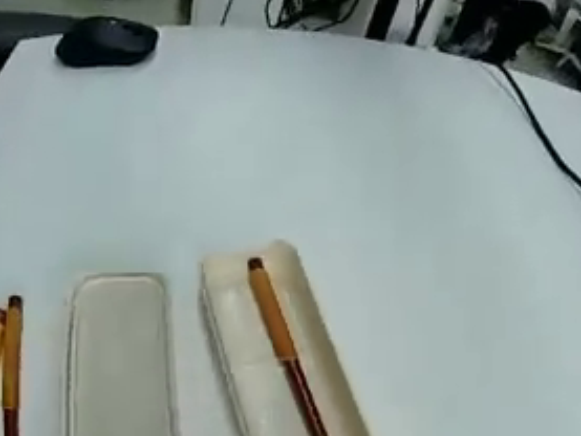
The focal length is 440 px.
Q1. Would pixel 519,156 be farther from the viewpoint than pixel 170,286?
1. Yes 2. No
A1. 1

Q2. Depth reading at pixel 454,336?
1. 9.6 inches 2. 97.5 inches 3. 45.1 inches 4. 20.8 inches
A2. 1

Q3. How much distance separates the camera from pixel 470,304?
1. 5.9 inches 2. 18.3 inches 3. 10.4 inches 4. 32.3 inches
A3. 3

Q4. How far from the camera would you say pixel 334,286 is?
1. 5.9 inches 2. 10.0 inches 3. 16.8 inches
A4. 2

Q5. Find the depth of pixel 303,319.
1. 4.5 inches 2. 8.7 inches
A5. 2

